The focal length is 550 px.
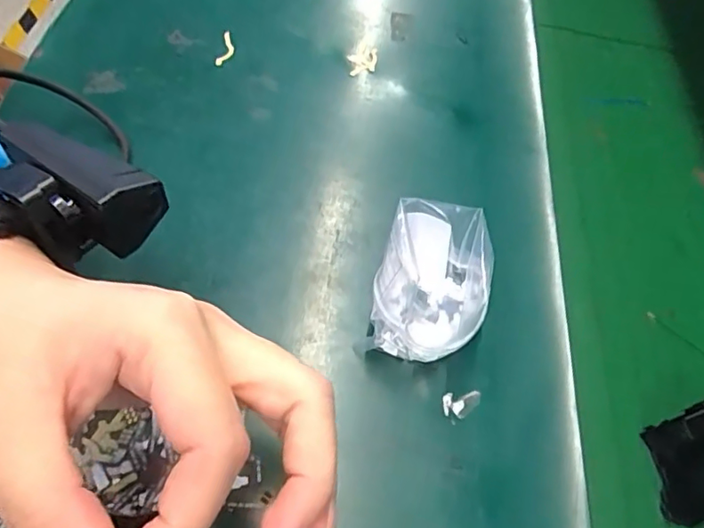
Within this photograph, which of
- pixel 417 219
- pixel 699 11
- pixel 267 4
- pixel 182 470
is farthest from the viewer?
pixel 699 11

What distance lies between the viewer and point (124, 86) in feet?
1.221

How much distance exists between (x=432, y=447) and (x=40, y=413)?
0.564 ft

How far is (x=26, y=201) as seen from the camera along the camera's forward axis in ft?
0.663

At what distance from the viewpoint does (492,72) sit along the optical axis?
0.399m

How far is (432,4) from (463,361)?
30.9cm

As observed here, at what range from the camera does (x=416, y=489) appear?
0.831 feet

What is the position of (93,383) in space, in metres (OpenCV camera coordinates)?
(-0.072, 0.033, 0.156)

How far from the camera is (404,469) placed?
0.257 m

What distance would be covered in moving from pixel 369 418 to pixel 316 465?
0.115 metres

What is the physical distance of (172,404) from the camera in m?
0.147

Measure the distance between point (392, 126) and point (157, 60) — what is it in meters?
0.173

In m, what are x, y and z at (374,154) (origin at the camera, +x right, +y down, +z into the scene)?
(0.015, -0.073, 0.364)

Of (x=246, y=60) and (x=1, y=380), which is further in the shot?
(x=246, y=60)

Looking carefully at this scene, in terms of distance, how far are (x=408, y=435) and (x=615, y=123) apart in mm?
312

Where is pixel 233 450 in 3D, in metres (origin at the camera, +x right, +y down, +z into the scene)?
(-0.031, 0.049, 0.146)

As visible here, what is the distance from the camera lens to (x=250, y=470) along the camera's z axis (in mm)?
250

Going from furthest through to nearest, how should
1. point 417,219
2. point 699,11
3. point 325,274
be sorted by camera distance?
1. point 699,11
2. point 325,274
3. point 417,219

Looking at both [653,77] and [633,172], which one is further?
[653,77]

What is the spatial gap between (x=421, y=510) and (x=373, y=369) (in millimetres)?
70

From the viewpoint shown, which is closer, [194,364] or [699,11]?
[194,364]

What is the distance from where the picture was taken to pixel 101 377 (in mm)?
155

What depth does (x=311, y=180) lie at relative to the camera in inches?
13.54
